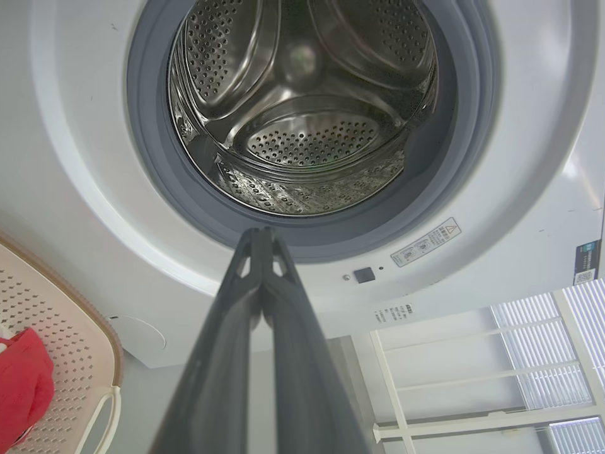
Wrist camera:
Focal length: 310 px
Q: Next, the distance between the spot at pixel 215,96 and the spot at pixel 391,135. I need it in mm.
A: 398 millimetres
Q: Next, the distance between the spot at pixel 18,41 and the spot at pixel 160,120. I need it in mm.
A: 135 millimetres
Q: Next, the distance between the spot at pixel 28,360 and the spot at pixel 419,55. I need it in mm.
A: 775 millimetres
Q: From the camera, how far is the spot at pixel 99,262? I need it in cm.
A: 39.4 centimetres
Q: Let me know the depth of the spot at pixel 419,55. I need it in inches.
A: 22.8 inches
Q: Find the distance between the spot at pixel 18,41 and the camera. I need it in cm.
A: 23.2 centimetres
